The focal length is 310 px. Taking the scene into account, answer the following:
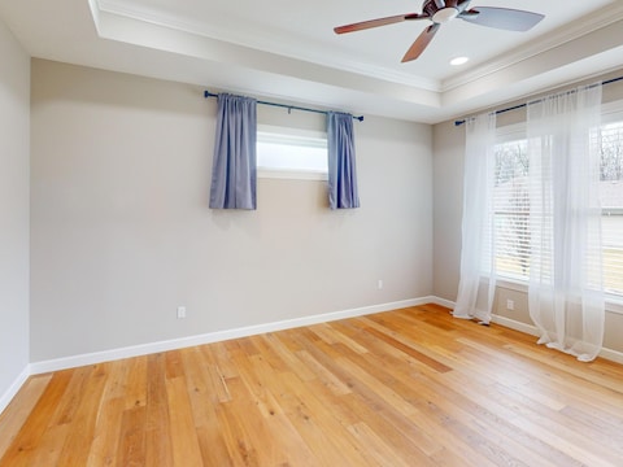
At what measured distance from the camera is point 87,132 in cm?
247

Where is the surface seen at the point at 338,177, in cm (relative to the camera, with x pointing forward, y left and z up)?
(374, -29, 67)

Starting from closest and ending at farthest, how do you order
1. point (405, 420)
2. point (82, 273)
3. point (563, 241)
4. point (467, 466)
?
point (467, 466) → point (405, 420) → point (82, 273) → point (563, 241)

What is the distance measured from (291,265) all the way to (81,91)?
8.54 feet

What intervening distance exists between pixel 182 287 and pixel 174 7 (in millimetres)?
2354

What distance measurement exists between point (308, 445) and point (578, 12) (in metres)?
3.64

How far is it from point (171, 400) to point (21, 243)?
1.67 m

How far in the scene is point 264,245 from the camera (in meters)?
3.38

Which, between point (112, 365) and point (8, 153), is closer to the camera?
point (8, 153)

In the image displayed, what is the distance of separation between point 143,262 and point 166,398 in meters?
1.23

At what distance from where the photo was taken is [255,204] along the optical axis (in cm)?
316

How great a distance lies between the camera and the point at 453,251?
178 inches

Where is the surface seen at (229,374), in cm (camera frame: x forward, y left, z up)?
(253, 71, -118)

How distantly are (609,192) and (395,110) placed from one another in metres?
2.20

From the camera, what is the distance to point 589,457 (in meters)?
1.86

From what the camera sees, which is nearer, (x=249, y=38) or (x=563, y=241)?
(x=249, y=38)

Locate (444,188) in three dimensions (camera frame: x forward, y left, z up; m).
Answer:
(4.61, -1.84, 0.63)

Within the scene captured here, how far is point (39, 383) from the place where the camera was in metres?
2.21

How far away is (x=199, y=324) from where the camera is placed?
3.04m

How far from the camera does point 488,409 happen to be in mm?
2272

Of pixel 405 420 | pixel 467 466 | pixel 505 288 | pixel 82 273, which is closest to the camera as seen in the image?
pixel 467 466

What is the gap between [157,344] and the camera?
9.26 feet

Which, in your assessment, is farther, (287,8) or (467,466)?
(287,8)
